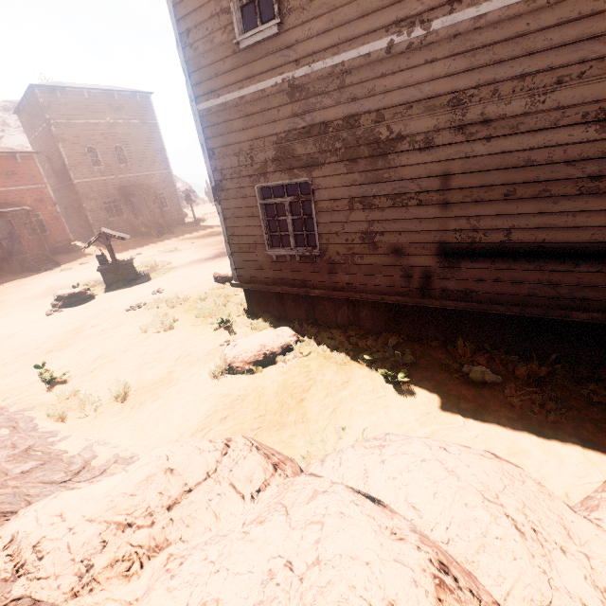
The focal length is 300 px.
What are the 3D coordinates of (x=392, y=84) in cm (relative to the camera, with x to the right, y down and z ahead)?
(135, -329, 457)

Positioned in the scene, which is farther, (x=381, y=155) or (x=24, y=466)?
(x=381, y=155)

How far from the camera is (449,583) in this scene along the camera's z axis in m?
1.50

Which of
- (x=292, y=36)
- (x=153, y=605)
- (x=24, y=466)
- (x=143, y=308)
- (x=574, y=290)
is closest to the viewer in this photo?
(x=153, y=605)

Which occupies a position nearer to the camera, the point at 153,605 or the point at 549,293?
the point at 153,605

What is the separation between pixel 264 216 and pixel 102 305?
26.6ft

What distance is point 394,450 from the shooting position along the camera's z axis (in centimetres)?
314

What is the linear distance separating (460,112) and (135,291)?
12.1m

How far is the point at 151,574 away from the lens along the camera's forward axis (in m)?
1.96

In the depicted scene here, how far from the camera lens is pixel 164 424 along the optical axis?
5031 mm

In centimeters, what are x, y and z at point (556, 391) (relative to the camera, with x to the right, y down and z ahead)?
(375, 131, 448)

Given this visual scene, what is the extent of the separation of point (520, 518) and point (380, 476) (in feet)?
3.57

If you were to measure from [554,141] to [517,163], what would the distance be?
1.40 feet

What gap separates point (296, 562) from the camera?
5.32 ft

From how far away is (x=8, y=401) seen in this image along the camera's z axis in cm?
604

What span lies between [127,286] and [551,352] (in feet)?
46.7

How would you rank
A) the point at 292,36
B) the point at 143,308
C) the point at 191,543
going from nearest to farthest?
1. the point at 191,543
2. the point at 292,36
3. the point at 143,308

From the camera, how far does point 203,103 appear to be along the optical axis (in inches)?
251

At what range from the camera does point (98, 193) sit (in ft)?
79.9

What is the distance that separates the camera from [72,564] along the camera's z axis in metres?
1.93

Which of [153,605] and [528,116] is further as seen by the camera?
[528,116]

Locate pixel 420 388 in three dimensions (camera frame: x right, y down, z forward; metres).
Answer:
(1.93, 1.40, 4.95)

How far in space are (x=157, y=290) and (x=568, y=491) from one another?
12.2 metres
